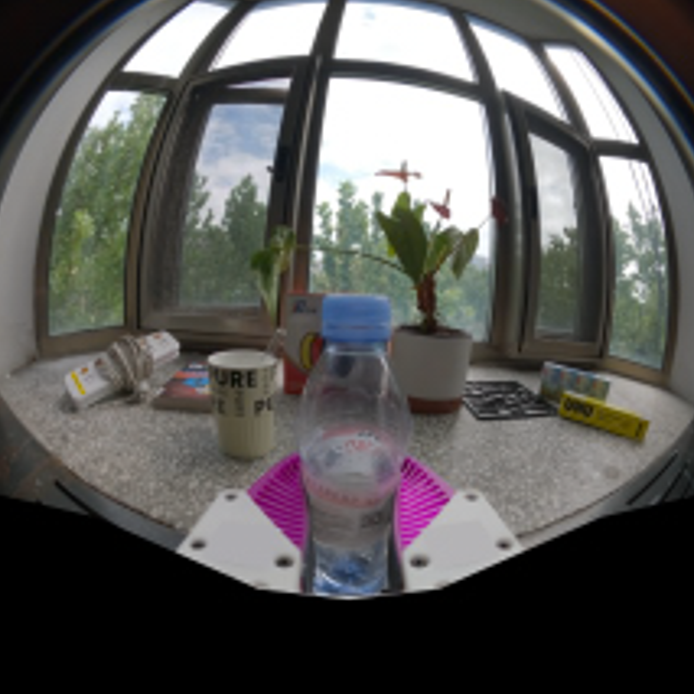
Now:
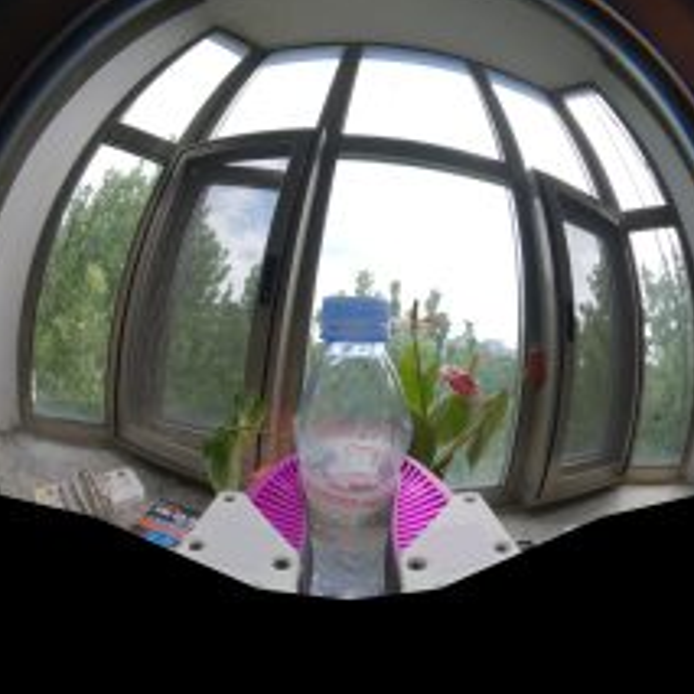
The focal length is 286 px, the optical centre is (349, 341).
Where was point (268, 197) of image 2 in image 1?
[273, 110]
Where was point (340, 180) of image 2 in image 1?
[333, 96]
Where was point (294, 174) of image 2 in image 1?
[297, 90]
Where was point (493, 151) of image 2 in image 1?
[468, 74]
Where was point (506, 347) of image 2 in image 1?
[480, 223]
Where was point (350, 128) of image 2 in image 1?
[340, 54]
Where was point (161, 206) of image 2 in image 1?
[171, 127]
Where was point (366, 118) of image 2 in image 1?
[355, 45]
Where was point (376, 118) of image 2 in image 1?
[364, 45]
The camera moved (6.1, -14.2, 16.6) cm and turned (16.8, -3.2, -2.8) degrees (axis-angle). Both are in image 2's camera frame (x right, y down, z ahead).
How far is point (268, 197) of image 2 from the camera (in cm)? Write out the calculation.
Same point in image 1: (273, 110)
Lens distortion: too large to triangulate
Estimated depth ≈ 78.7 cm
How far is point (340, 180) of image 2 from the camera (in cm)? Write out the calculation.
Same point in image 1: (333, 96)
Lens distortion: too large to triangulate
Estimated depth ≈ 82.5 cm
